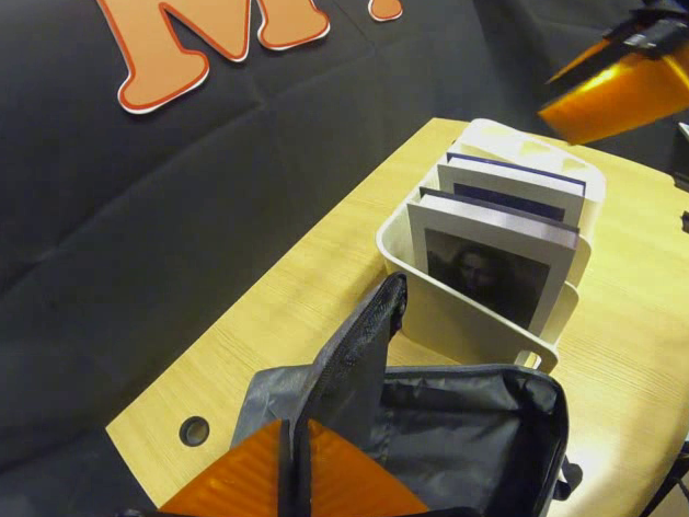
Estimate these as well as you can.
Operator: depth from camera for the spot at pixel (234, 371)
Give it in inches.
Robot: The spot at pixel (234, 371) sits about 20.2 in away.
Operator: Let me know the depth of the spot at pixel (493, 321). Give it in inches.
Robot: The spot at pixel (493, 321) sits about 13.2 in away.
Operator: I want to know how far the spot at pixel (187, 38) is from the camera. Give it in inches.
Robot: 12.3 in, roughly.
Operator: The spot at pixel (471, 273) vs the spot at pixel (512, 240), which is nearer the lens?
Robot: It's the spot at pixel (512, 240).
